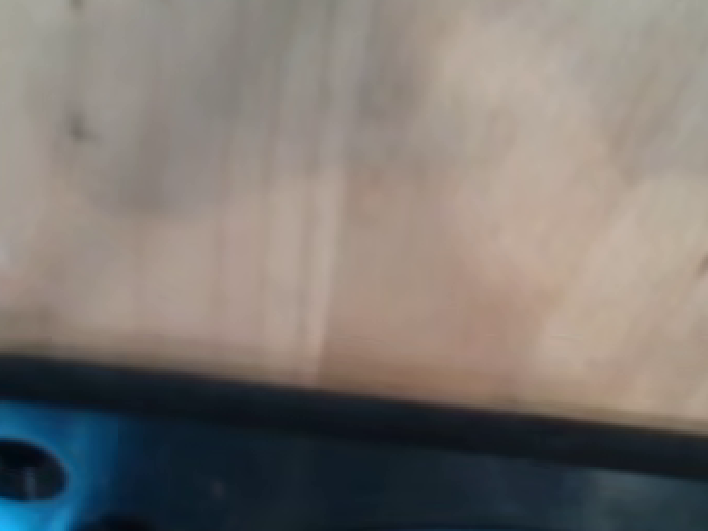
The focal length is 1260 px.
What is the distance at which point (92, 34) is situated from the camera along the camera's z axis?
0.346ft

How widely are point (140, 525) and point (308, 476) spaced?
0.075 feet

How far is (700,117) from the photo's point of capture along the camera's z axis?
0.109m

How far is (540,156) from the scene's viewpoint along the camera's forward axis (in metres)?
0.112

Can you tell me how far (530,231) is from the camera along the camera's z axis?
0.119 metres

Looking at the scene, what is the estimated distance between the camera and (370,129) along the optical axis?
111mm

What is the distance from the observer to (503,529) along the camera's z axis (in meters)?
0.137

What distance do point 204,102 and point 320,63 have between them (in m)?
0.011

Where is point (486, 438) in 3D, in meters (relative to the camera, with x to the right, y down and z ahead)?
(0.014, 0.019, 0.135)

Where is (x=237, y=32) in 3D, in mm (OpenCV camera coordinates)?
(-10, -19, 105)

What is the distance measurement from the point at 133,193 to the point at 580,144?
0.041 m

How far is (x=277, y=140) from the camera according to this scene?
112 mm

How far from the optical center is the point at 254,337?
0.427 ft

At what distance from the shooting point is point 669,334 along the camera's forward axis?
0.127m

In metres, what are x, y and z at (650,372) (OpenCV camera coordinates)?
(0.030, 0.011, 0.131)

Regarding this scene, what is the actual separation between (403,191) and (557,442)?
0.037m

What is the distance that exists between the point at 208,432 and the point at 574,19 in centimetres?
5.8
